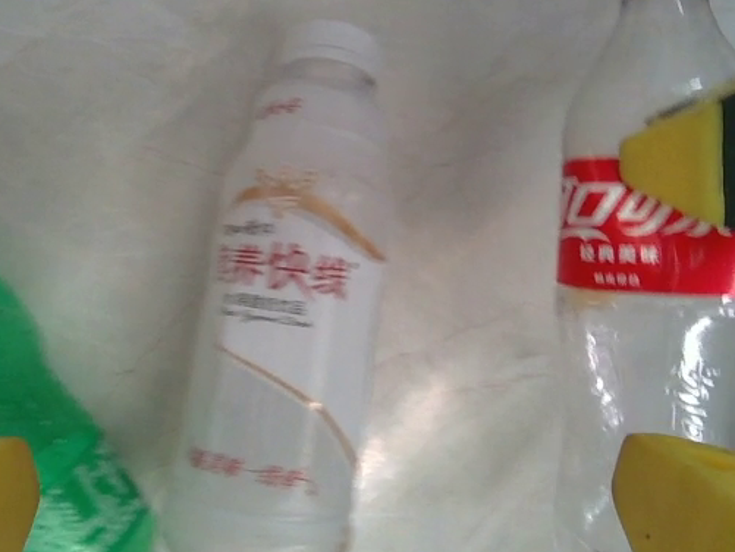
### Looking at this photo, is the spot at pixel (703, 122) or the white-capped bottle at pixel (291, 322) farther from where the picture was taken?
The white-capped bottle at pixel (291, 322)

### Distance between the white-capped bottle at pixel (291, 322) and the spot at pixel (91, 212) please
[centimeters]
About 9.9 centimeters

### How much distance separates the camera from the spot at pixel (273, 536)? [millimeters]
About 179 millimeters

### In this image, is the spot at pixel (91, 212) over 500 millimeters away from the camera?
No

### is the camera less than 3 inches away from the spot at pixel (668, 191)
No

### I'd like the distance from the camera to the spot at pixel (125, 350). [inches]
About 8.8 inches

